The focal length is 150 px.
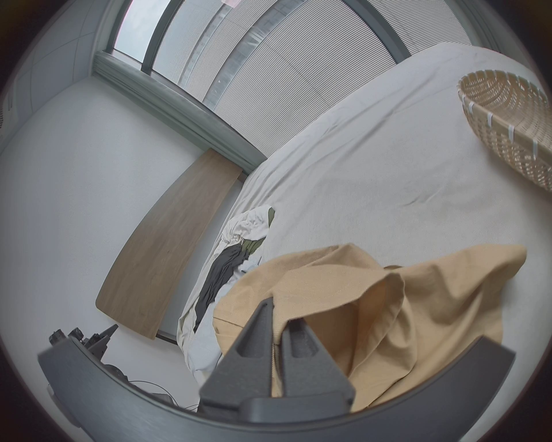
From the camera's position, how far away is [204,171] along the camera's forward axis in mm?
1150

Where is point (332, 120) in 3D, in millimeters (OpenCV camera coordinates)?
(285, -500, 624)

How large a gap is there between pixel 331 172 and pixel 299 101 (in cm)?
93.4

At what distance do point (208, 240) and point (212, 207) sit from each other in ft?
0.81

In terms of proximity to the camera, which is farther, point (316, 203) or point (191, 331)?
point (191, 331)

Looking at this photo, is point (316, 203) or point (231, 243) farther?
point (231, 243)

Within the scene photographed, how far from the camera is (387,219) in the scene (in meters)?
0.20

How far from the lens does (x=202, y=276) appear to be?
728 millimetres

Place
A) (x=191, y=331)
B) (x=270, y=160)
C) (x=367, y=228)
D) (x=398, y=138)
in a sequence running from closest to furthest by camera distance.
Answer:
(x=367, y=228) → (x=398, y=138) → (x=191, y=331) → (x=270, y=160)

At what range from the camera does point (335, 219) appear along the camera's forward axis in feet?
0.95

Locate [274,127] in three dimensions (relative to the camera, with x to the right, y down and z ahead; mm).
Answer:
(-8, -788, 1127)

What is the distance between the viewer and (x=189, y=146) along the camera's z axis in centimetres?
121.1

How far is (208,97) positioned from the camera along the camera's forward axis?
1.01 m

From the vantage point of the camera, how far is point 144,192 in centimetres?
83.4

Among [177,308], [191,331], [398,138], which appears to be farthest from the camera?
[177,308]

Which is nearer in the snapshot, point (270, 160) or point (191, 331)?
point (191, 331)

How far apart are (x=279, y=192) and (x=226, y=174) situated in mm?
877

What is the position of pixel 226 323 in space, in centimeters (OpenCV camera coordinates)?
(-6.9, 14.5, 18.0)

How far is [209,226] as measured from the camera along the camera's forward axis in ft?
3.52

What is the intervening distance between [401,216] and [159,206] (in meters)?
1.16

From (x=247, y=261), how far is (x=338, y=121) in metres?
0.69

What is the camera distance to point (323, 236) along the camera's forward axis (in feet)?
0.95

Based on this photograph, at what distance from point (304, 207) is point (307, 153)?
12.94 inches
